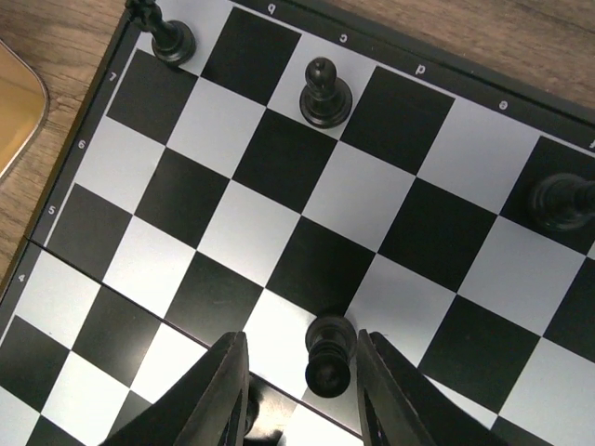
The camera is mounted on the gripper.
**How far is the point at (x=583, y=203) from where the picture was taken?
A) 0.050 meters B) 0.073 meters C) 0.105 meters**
C)

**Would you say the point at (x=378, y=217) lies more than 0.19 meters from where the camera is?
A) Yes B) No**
B)

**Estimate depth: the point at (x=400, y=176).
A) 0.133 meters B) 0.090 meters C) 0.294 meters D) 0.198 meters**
A)

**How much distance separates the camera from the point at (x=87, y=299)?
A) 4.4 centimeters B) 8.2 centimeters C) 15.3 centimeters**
C)

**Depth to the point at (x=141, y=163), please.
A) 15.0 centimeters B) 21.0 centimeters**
A)

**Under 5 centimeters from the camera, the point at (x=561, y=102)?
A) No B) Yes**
A)

